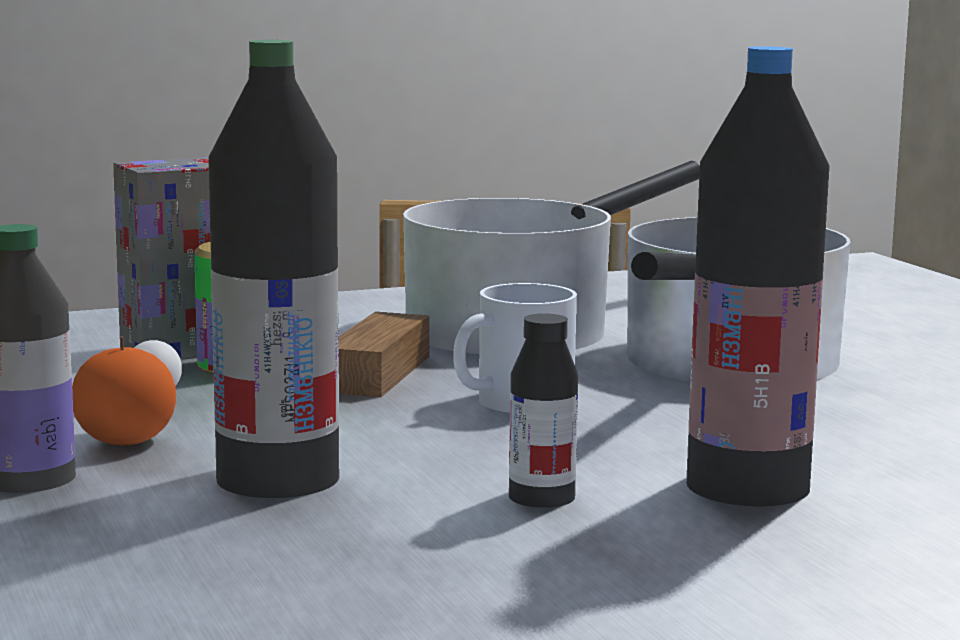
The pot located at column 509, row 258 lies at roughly 1.56 meters from the camera.
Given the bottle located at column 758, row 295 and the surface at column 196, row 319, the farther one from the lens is the surface at column 196, row 319.
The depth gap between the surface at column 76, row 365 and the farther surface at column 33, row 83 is 2.30 meters.
